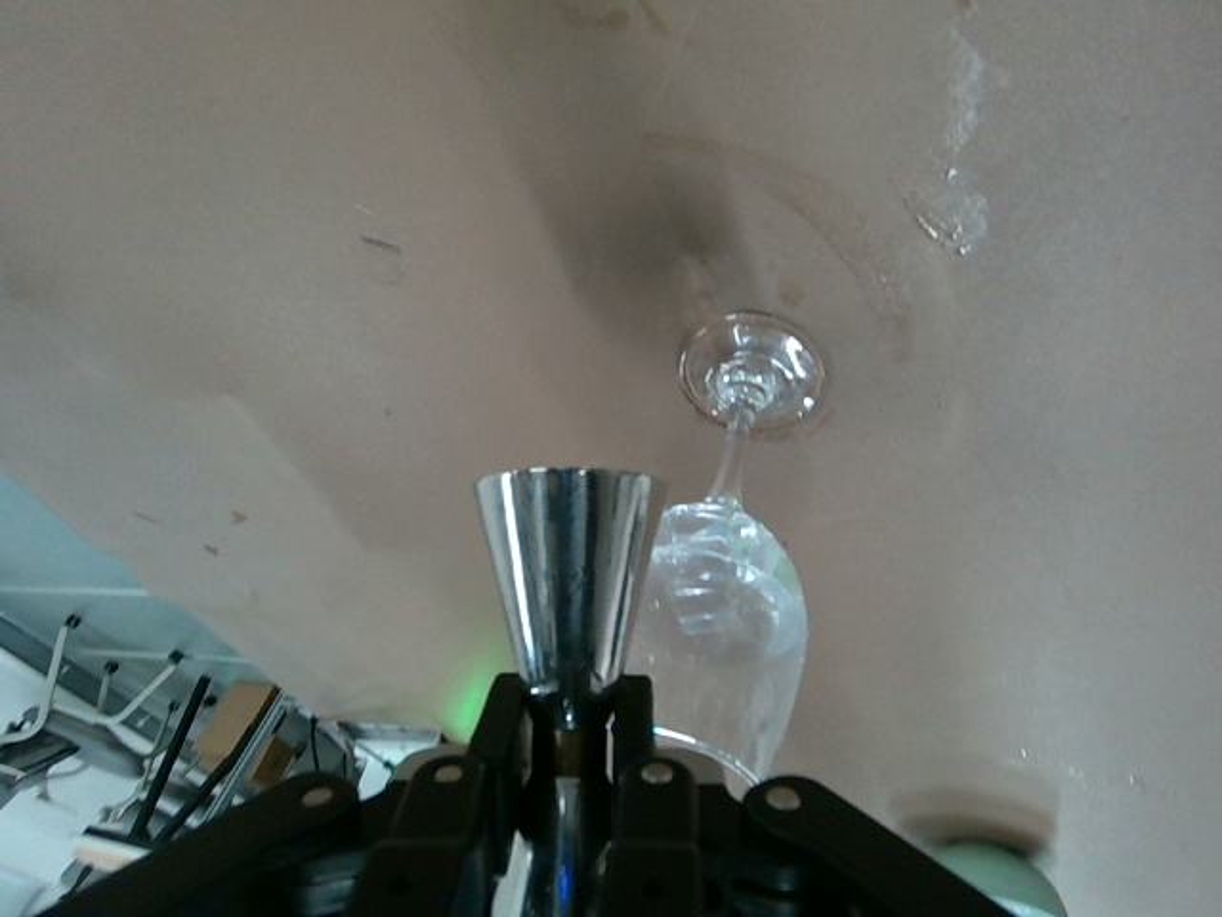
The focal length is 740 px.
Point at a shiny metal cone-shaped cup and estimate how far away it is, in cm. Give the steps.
Pixel: (569, 530)
Edges: (569, 469), (569, 728)
Apparent span = 728 - 469 = 259 px
Real span ≈ 4.9 cm
Distance = focal length × real span / apparent span = 740 × 4.9 / 259 = 14.0 cm
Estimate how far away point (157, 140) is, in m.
0.342
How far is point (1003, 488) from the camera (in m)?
0.364
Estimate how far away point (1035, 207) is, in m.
0.265
